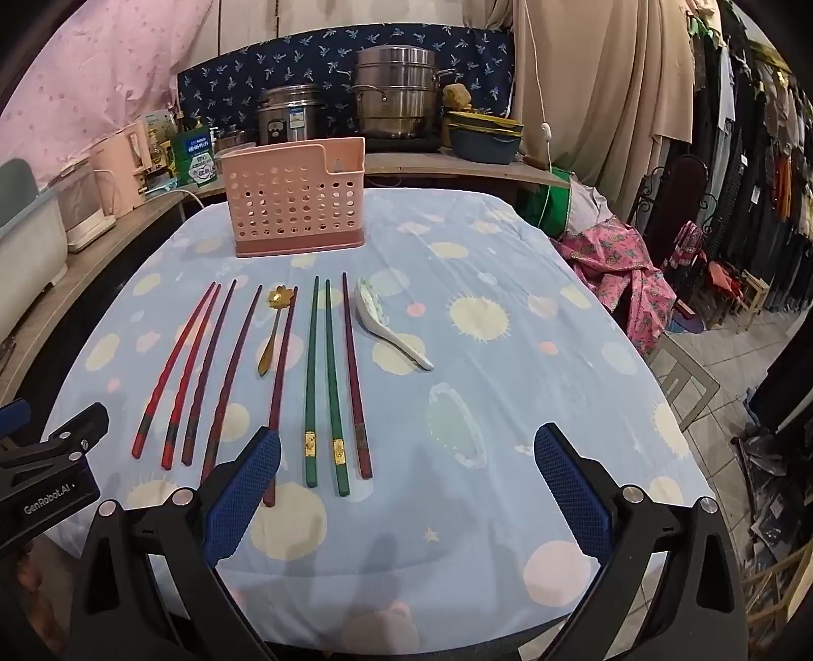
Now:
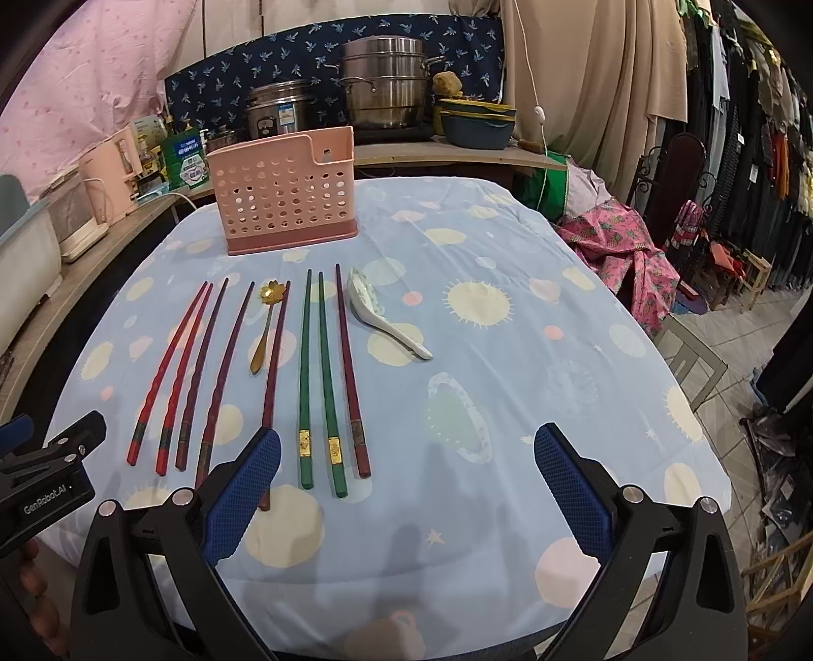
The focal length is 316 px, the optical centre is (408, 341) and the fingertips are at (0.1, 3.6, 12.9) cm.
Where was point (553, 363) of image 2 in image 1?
[547, 377]
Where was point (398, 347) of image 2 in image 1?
[401, 357]
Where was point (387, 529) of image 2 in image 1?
[386, 527]
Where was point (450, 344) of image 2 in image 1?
[451, 356]
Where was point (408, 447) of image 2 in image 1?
[409, 451]
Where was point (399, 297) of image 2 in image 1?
[403, 308]
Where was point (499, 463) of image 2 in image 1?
[493, 469]
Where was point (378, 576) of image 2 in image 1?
[377, 570]
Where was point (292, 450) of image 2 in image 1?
[298, 450]
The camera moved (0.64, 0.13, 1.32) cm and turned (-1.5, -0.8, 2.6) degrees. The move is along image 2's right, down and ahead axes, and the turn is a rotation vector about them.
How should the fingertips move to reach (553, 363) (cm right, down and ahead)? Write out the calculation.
Same point in image 1: (547, 377)
Lens distortion: small
Without the rotation = (547, 377) rotated by (1.5, 0.8, -2.6) degrees = (553, 362)
Disparity in y = 362 − 363 = -1 px, too small to triangulate
Depth by eye ≈ 24.4 cm
Right of the camera ≈ 12.1 cm
Down from the camera ≈ 1.8 cm
Offset = (right, down, depth) − fingertips = (12.1, 1.8, 24.4) − (0.1, 3.6, 12.9) = (12.0, -1.8, 11.5) cm
Between the fingers? no
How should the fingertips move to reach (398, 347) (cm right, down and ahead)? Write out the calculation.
Same point in image 1: (401, 357)
Lens distortion: small
Without the rotation = (401, 357) rotated by (1.5, 0.8, -2.6) degrees = (406, 349)
Disparity in x = 406 − 398 = 8 px, too small to triangulate
Depth by eye ≈ 25.6 cm
Right of the camera = (x − centre x) × depth ÷ focal length = (398 − 408) × 25.6 ÷ 316 = -0.8 cm
Down from the camera = (y − centre y) × depth ÷ focal length = (347 − 341) × 25.6 ÷ 316 = 0.5 cm
Offset = (right, down, depth) − fingertips = (-0.8, 0.5, 25.6) − (0.1, 3.6, 12.9) = (-0.9, -3.1, 12.7) cm
Between the fingers? no
